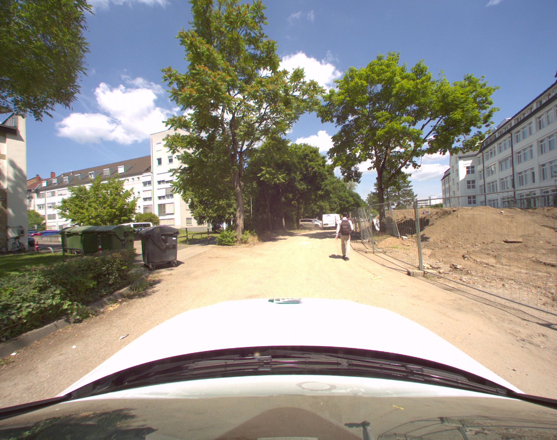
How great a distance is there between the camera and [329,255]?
29.1ft

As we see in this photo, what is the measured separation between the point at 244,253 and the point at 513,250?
35.4 ft

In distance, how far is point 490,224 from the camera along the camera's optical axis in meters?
10.7

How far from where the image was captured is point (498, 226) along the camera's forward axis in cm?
1044

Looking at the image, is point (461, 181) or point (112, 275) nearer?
point (112, 275)

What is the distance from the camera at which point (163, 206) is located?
1637 inches

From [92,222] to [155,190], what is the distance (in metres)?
18.1

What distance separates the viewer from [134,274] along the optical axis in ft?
17.5

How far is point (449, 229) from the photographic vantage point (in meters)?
11.7

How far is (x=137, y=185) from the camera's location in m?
44.4

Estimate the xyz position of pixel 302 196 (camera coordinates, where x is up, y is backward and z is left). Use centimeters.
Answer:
(281, -2647, -256)

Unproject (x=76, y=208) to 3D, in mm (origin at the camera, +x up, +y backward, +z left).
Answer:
(1236, -26493, 26191)

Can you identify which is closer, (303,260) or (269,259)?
(303,260)

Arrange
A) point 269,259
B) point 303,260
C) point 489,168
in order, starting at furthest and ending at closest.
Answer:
point 489,168 > point 269,259 > point 303,260

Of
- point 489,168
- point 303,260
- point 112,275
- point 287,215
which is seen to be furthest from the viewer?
point 489,168

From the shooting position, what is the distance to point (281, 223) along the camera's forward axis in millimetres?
26446

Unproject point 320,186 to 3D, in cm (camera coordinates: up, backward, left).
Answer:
(393, -2565, -473)

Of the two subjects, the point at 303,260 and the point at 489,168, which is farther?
the point at 489,168

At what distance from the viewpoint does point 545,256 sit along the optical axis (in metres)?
6.92

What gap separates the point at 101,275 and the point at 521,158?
59773 mm

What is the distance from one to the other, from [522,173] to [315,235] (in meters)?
48.0

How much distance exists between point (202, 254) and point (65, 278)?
6.96 metres

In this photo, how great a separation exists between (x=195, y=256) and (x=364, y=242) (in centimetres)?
895
